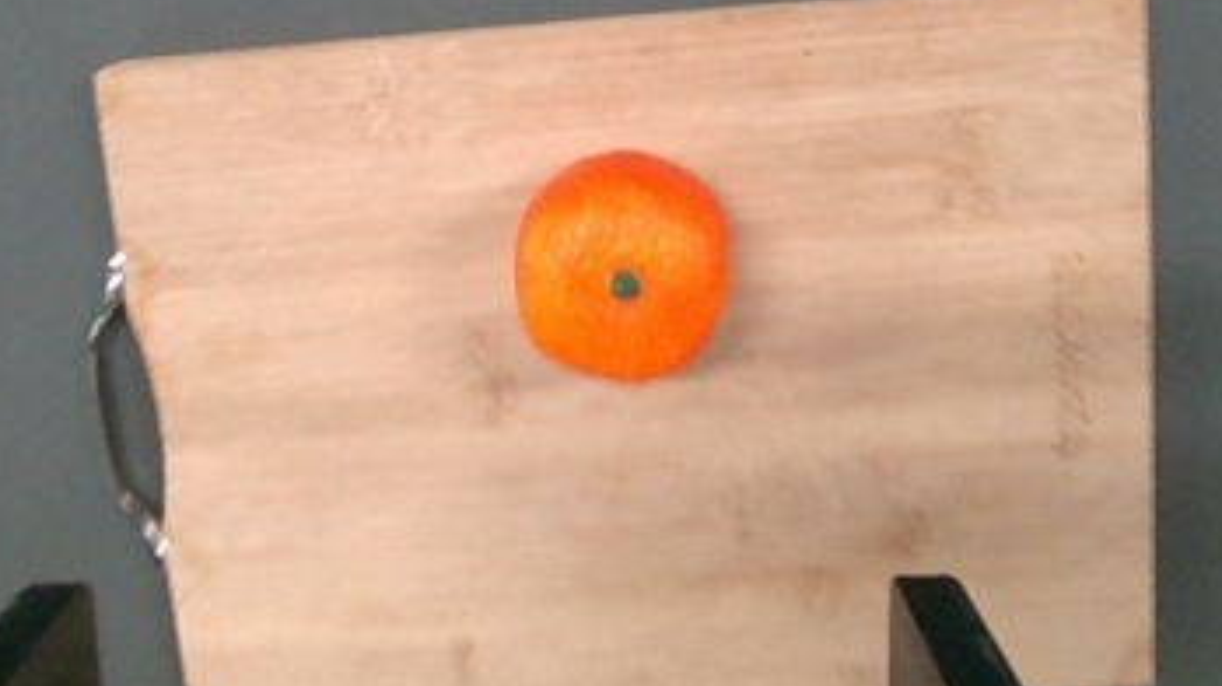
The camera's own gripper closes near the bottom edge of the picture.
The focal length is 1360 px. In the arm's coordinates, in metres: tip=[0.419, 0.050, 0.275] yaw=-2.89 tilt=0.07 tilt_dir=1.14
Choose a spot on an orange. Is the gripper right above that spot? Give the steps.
Orange: pixel (625, 236)
Going straight down, the gripper lands at: (584, 264)
Gap right in the image ~ 0.011 m
Gap up in the image ~ 0.007 m
Image right, in the arm's axes = (cos(yaw), sin(yaw)) = (cos(-2.89), sin(-2.89)) = (-0.969, -0.249)
Image up, in the arm's axes = (-sin(yaw), cos(yaw)) = (0.249, -0.969)
Move = gap right * image right + gap up * image up = 0.011 * (-0.969, -0.249) + 0.007 * (0.249, -0.969) = (-0.009, -0.010) m
New position = tip + move = (0.419, 0.050) + (-0.009, -0.010) = (0.410, 0.040) m
Length of the move = sqrt((-0.009)**2 + (-0.010)**2) = 0.013 m
Lined up (within 0.02 m)? 0.013 < 0.02, so yes
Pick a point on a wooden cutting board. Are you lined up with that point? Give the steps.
Wooden cutting board: pixel (439, 533)
Going straight down, the gripper lands at: (584, 264)
Gap right in the image ~ -0.054 m
Gap up in the image ~ -0.106 m
Image right, in the arm's axes = (cos(yaw), sin(yaw)) = (cos(-2.89), sin(-2.89)) = (-0.969, -0.249)
Image up, in the arm's axes = (-sin(yaw), cos(yaw)) = (0.249, -0.969)
Move = gap right * image right + gap up * image up = -0.054 * (-0.969, -0.249) + (-0.106) * (0.249, -0.969) = (0.026, 0.116) m
New position = tip + move = (0.419, 0.050) + (0.026, 0.116) = (0.445, 0.166) m
Length of the move = sqrt(0.026**2 + 0.116**2) = 0.119 m
Lined up (within 0.02 m)? 0.119 >= 0.02, so no
